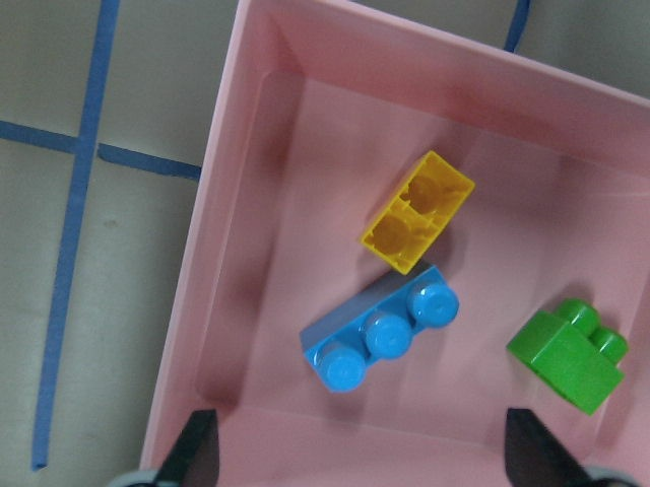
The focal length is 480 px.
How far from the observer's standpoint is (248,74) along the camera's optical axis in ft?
0.788

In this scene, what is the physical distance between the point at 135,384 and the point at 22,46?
0.220m

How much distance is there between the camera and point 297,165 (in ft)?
1.000

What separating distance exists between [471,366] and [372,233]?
0.130 meters

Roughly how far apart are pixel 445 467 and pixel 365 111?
25.4 cm

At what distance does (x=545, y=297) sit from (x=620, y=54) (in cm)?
17.4

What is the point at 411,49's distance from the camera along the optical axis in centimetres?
21.5

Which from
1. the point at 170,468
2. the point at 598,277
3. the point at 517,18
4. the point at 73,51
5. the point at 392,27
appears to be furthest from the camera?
the point at 598,277

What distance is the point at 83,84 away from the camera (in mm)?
284

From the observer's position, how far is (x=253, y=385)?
0.329 m

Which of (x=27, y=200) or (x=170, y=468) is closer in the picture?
(x=170, y=468)

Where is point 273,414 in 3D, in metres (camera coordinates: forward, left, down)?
(0.334, 0.042, 0.121)

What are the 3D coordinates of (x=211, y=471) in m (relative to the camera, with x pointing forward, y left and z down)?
(0.128, 0.033, 0.062)

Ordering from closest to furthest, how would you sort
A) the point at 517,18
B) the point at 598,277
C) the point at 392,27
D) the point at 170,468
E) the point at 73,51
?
the point at 170,468, the point at 392,27, the point at 73,51, the point at 517,18, the point at 598,277

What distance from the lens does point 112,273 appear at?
305 mm

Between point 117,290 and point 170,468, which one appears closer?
point 170,468

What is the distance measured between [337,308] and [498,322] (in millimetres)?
119

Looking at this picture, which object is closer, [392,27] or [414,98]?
[392,27]

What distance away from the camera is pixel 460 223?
1.069ft

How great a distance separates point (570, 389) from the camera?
329mm

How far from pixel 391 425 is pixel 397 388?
0.098 ft

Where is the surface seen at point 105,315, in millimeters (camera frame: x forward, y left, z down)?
(309, 149, 48)

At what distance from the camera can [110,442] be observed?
1.067 feet
